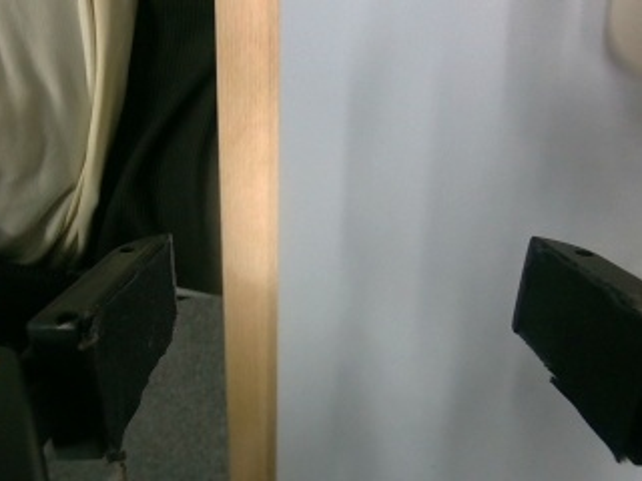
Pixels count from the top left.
> Which lies at a shorter distance from the camera: the surface at [438, 75] or the surface at [311, 403]? Answer in a sentence.
The nearer one is the surface at [438, 75].
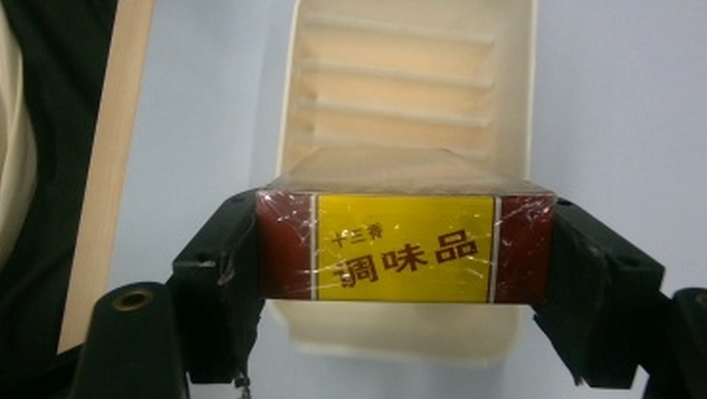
> Which lies at a shorter distance from the camera: the surface at [446, 261] or the surface at [72, 188]? Answer in a sentence.
The nearer one is the surface at [446, 261].
